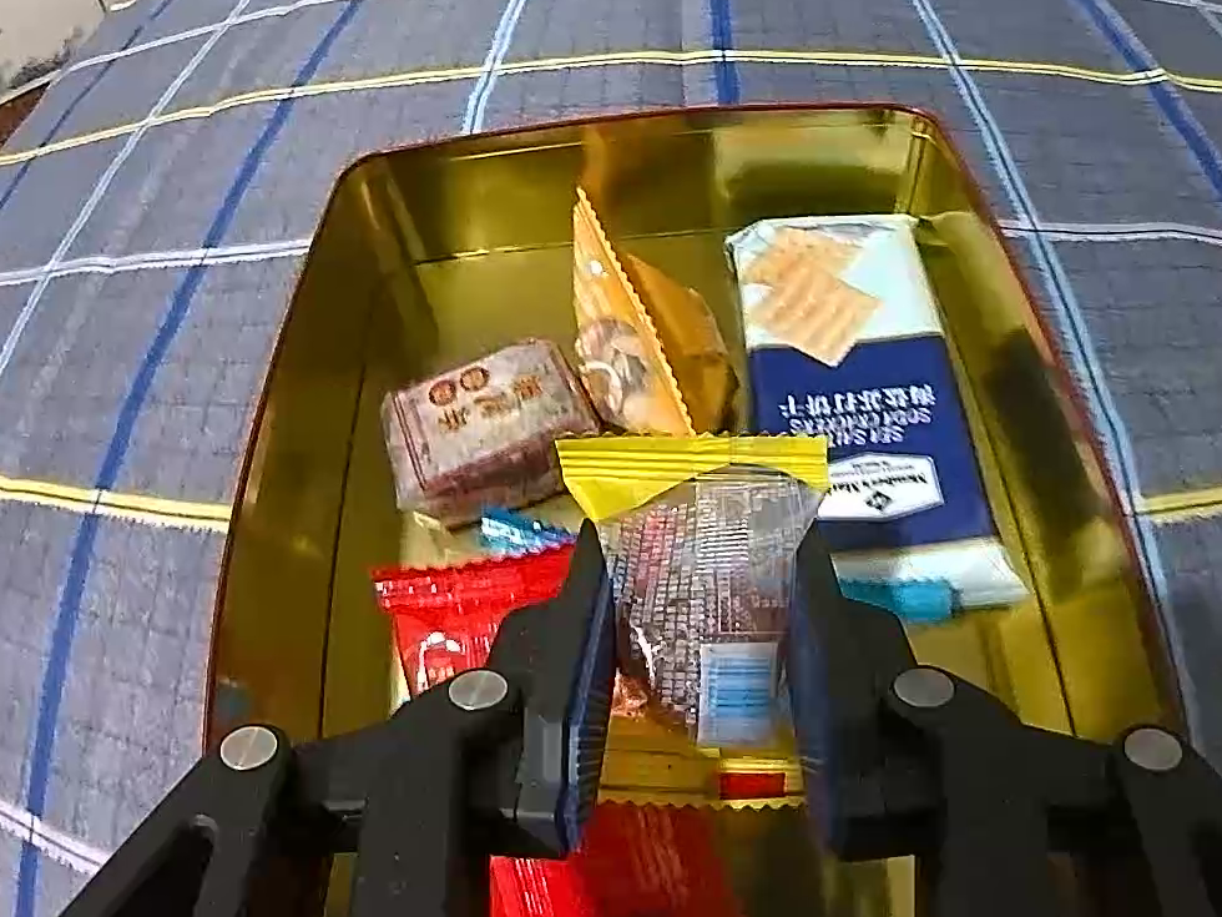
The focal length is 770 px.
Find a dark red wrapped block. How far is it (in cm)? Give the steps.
Position in the image: (478, 441)
Endpoints: (393, 476), (588, 398)
Size in pixels = sqrt((588 - 393)^2 + (476 - 398)^2) = 210 px
Real size: about 5.1 cm
Depth = focal length * real size / size in pixels = 770 * 5.1 / 210 = 18.7 cm
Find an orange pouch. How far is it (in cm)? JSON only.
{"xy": [640, 328], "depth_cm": 16.7}
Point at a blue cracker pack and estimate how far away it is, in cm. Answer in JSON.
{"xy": [863, 423], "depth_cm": 18.2}
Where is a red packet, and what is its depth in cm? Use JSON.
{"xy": [610, 872], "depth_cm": 12.0}
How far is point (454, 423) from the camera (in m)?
0.176
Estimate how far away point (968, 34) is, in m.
0.333
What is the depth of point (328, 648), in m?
0.161
